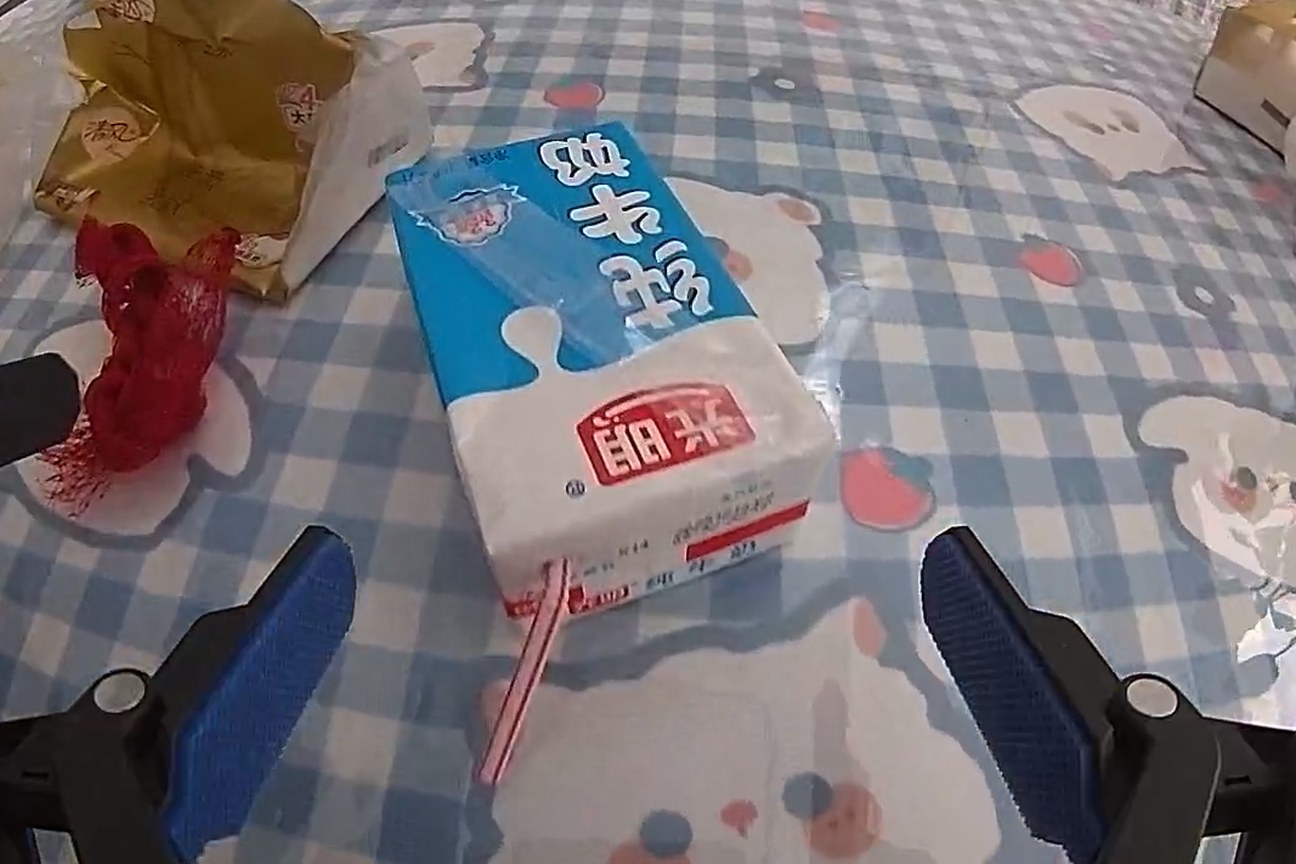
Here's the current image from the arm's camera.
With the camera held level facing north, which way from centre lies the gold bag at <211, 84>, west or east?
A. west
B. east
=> A.
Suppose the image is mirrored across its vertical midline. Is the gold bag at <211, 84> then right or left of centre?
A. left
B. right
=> B.
